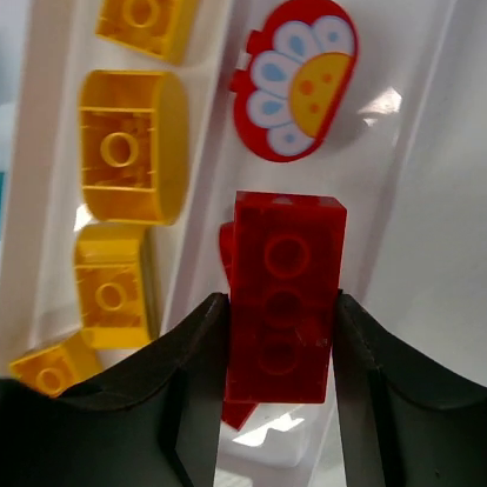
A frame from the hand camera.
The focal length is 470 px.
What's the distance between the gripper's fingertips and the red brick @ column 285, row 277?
~17 millimeters.
